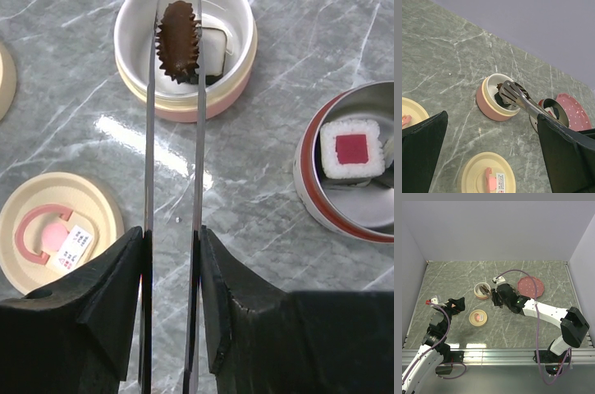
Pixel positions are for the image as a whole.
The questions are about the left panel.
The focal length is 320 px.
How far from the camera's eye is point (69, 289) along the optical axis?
0.077m

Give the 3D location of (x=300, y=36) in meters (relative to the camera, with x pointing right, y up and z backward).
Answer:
(0.094, 0.146, -0.296)

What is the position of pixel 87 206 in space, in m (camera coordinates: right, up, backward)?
(-0.097, -0.008, -0.284)

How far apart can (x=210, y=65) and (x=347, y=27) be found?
0.136 m

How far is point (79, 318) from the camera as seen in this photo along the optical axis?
0.063 m

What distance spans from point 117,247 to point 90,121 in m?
0.225

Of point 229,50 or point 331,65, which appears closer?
point 229,50

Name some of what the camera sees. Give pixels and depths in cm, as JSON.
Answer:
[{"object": "pink bowl", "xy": [225, 98], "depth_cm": 25.6}, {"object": "marble table", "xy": [282, 74], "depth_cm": 29.4}, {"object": "red-rimmed bowl", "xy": [307, 197], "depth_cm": 24.9}]

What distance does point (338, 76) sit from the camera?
0.949 feet

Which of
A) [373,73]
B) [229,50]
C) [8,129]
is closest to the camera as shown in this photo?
[229,50]

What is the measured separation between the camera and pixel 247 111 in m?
0.293

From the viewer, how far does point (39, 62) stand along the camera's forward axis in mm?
317

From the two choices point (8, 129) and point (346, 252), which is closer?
point (346, 252)

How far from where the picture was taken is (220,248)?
0.373 ft

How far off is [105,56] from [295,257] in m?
0.258

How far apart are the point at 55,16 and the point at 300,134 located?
0.891 feet

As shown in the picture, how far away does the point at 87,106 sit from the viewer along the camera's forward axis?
30.8 centimetres

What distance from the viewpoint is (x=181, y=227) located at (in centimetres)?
28.8
